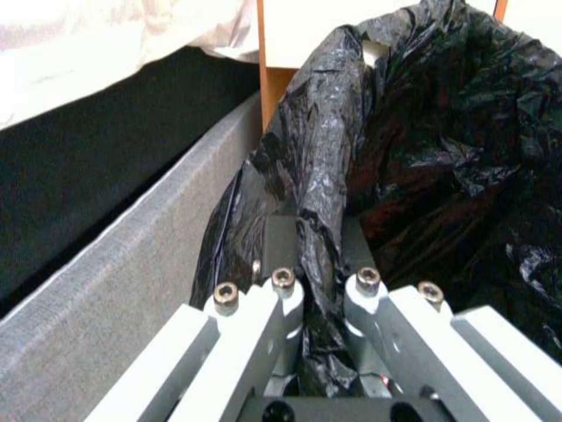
For this image, is the spot at column 9, row 214 less than 4 inches away from the camera? Write 1 for yes and 0 for no. -> 0
The spot at column 412, row 253 — depth? -> In camera coordinates, the spot at column 412, row 253 has a depth of 8.7 inches.
Compared with the spot at column 229, row 295, is the spot at column 291, row 217 farther from the camera? Write 1 for yes and 0 for no. -> 1
Camera-to-spot at column 56, row 280 range? -> In this image, the depth of the spot at column 56, row 280 is roughly 11.1 inches.
Compared with the spot at column 347, row 238, is the spot at column 250, row 320 closer to the camera? Write 1 for yes and 0 for no. -> 1
Give an estimate of the distance between the spot at column 229, row 295 and the spot at column 412, row 253. -> As the crow flies, the spot at column 229, row 295 to the spot at column 412, row 253 is 6.9 inches.
